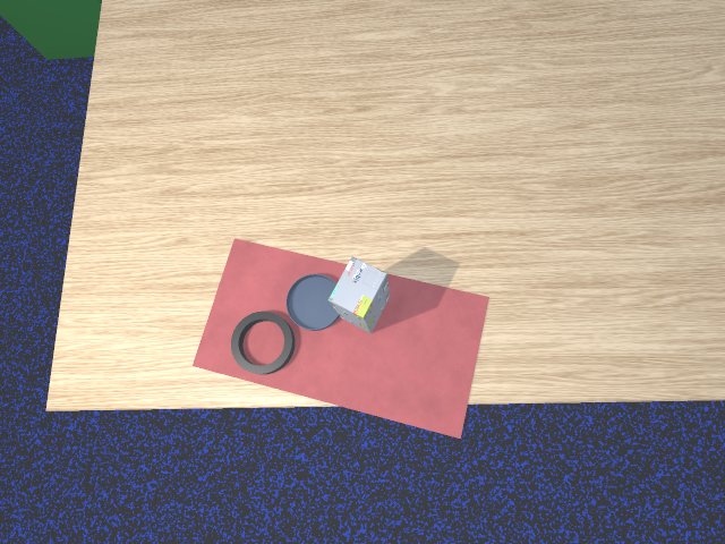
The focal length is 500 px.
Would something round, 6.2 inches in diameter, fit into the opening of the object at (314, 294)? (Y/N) N
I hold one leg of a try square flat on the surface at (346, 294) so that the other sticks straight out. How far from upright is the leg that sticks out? 0°
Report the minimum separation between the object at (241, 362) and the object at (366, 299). 3.3 inches
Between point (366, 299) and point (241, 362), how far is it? 10.4 inches
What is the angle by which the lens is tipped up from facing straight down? 15°
